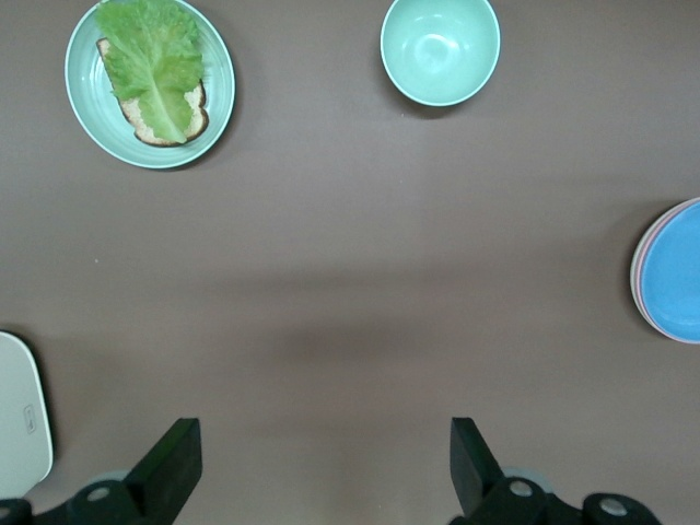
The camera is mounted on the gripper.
Depth estimate for pixel (x=368, y=150), please. Measure in inches. Leave out the unit.
Answer:
21.4
Depth check: which is nearer the camera, pixel (x=369, y=454) or pixel (x=573, y=38)?
Answer:
pixel (x=573, y=38)
From where this photo was taken, how far away is pixel (x=521, y=394)? Measure in inches. Leave out the unit.
Answer:
24.0
Is pixel (x=553, y=461) nearer than 10 in to the camera or not?
Answer:
No.
